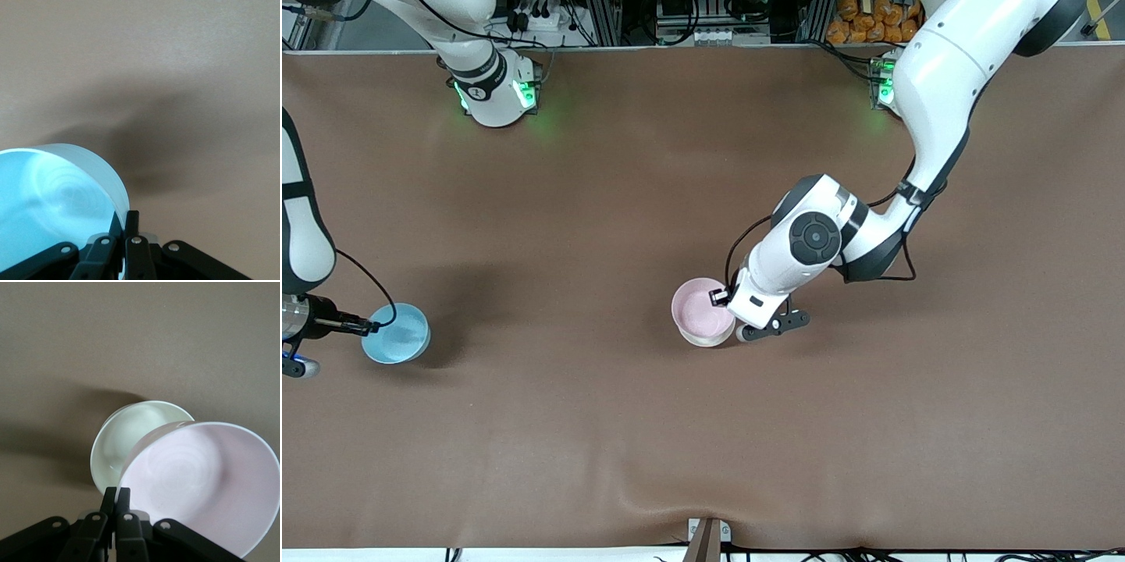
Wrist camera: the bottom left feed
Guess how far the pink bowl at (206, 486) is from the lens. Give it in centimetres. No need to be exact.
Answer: 19 cm
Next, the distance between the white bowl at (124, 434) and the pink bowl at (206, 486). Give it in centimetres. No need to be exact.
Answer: 10 cm
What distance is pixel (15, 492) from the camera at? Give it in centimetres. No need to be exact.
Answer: 24 cm
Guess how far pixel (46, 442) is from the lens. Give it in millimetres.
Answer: 235 mm
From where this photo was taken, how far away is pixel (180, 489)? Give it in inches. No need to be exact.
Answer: 8 in
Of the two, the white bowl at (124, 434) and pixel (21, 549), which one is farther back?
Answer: the white bowl at (124, 434)
